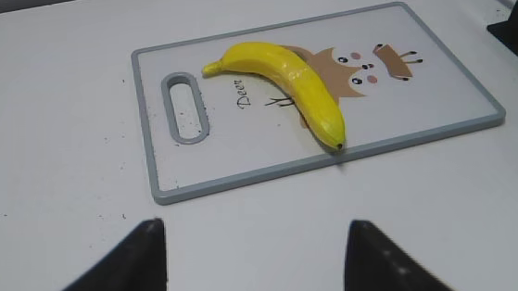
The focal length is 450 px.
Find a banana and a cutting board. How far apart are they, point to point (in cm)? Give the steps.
Banana: pixel (270, 60), depth ≈ 48.5 cm
Cutting board: pixel (221, 132), depth ≈ 45.7 cm
Offset across the image ≈ 9.2 cm
Depth offset = 48.5 − 45.7 = 2.8 cm
Distance = √(offset across the image² + depth offset²) = √(9.2² + 2.8²) = 9.6 cm
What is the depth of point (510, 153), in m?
0.436
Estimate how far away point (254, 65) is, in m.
0.497
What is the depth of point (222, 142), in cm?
44.8
